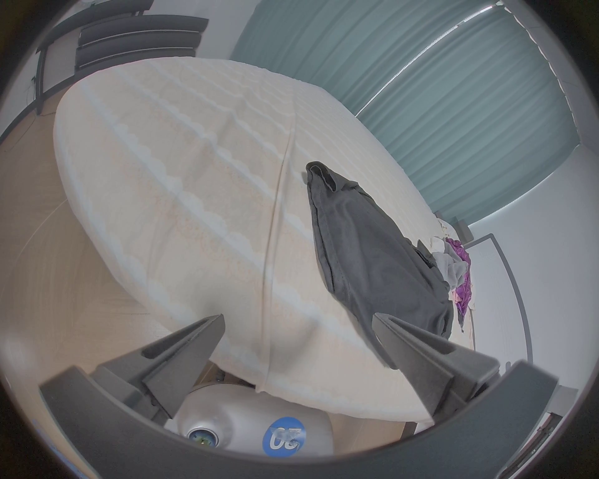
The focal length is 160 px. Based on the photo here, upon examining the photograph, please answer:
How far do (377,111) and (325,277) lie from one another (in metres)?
1.642

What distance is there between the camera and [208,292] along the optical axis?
0.363 feet

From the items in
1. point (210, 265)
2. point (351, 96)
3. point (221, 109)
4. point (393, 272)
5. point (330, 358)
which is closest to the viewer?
point (210, 265)

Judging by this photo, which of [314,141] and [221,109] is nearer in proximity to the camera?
[221,109]

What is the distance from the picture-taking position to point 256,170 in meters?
0.185

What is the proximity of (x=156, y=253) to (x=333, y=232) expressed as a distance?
0.625ft

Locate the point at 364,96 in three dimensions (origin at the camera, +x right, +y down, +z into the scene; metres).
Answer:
(0.577, -1.257, 1.062)

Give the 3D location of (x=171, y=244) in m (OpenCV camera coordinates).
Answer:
(-0.100, 0.004, 0.107)

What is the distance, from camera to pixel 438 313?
1.074 feet

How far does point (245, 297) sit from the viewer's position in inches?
4.89

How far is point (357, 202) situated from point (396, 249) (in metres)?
0.123

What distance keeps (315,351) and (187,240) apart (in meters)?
0.152

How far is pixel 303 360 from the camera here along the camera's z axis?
0.127m

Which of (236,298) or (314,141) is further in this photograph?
(314,141)

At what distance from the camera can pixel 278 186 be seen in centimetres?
19.4

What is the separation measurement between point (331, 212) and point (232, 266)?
0.493 feet

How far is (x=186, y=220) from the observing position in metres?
0.119

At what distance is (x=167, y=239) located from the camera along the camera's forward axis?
0.106 meters

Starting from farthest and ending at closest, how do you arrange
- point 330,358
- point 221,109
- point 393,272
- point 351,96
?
point 351,96 > point 393,272 > point 221,109 > point 330,358

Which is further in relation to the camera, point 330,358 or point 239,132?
point 239,132

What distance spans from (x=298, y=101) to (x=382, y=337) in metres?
0.584

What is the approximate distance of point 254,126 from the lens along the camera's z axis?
22.1cm

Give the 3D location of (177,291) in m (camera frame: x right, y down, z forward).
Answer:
(-0.090, 0.038, 0.100)
